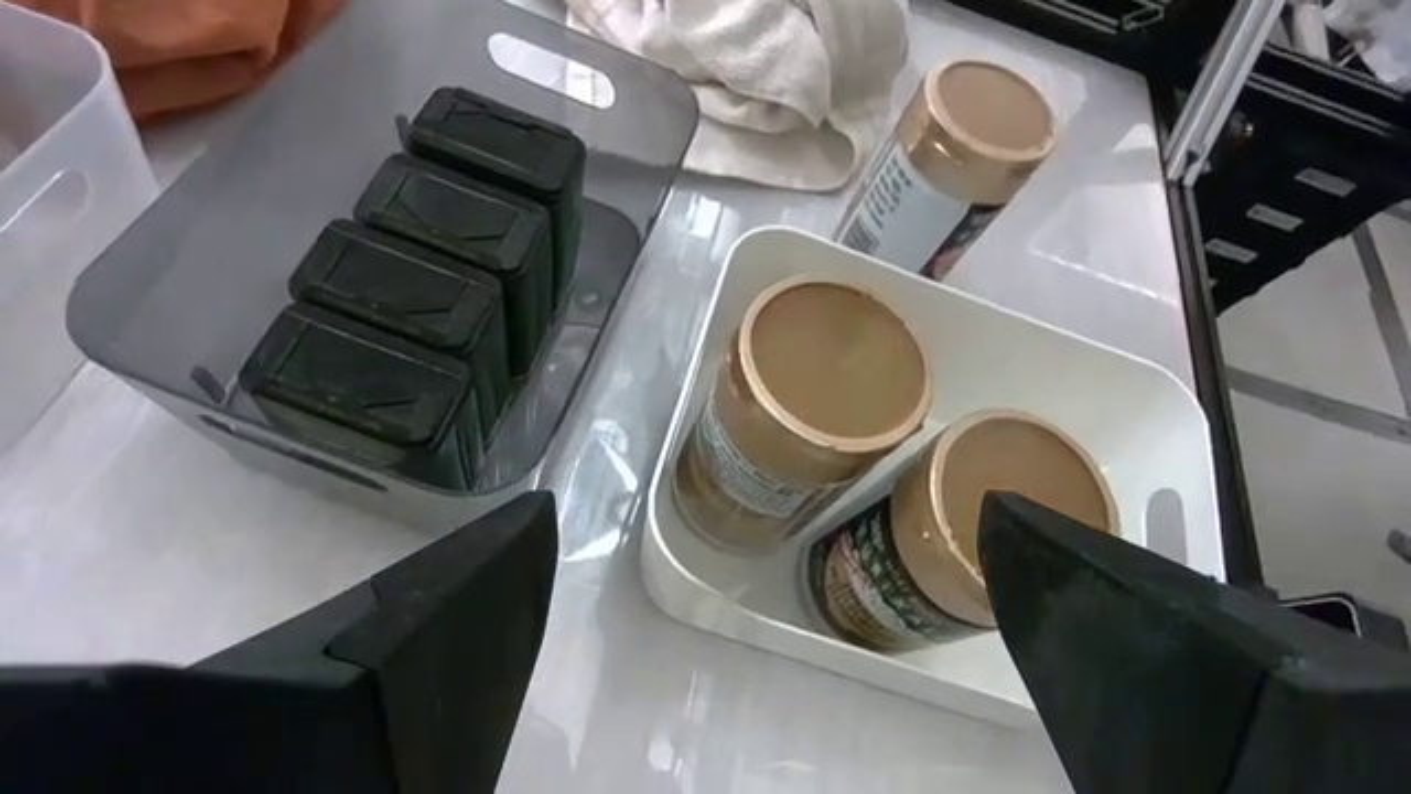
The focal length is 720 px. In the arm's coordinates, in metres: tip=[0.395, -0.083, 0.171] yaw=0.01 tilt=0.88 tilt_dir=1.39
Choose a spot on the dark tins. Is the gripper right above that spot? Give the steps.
Dark tins: pixel (422, 274)
Where the gripper would land: (634, 687)
Error right in the picture ≈ -0.081 m
Error up in the picture ≈ 0.104 m
Picture right, in the arm's axes = (cos(yaw), sin(yaw)) = (cos(0.01), sin(0.01)) = (1.000, 0.010)
Picture up, in the arm's axes = (-sin(yaw), cos(yaw)) = (-0.010, 1.000)
Move = error right · picture right + error up · picture up = -0.081 · (1.000, 0.010) + 0.104 · (-0.010, 1.000) = (-0.082, 0.103) m
Goal = tip + move = (0.395, -0.083) + (-0.082, 0.103) = (0.313, 0.020) m
Length of the move = √((-0.082)² + 0.103²) = 0.132 m
Lined up (within 0.02 m)? 0.132 ≥ 0.02, so no
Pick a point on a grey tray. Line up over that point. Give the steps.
Grey tray: pixel (133, 312)
Where the gripper would land: (634, 687)
Error right in the picture ≈ -0.162 m
Error up in the picture ≈ 0.090 m
Picture right, in the arm's axes = (cos(yaw), sin(yaw)) = (cos(0.01), sin(0.01)) = (1.000, 0.010)
Picture up, in the arm's axes = (-sin(yaw), cos(yaw)) = (-0.010, 1.000)
Move = error right · picture right + error up · picture up = -0.162 · (1.000, 0.010) + 0.090 · (-0.010, 1.000) = (-0.163, 0.088) m
Goal = tip + move = (0.395, -0.083) + (-0.163, 0.088) = (0.232, 0.005) m
Length of the move = √((-0.163)² + 0.088²) = 0.185 m
Lined up to begin with (within 0.02 m)? 0.185 ≥ 0.02, so no
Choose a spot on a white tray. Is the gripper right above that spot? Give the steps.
White tray: pixel (1147, 473)
Where the gripper would land: (634, 687)
Error right in the picture ≈ 0.197 m
Error up in the picture ≈ 0.077 m
Picture right, in the arm's axes = (cos(yaw), sin(yaw)) = (cos(0.01), sin(0.01)) = (1.000, 0.010)
Picture up, in the arm's axes = (-sin(yaw), cos(yaw)) = (-0.010, 1.000)
Move = error right · picture right + error up · picture up = 0.197 · (1.000, 0.010) + 0.077 · (-0.010, 1.000) = (0.196, 0.079) m
Goal = tip + move = (0.395, -0.083) + (0.196, 0.079) = (0.591, -0.004) m
Length of the move = √(0.196² + 0.079²) = 0.211 m
Lined up (within 0.02 m)? 0.211 ≥ 0.02, so no
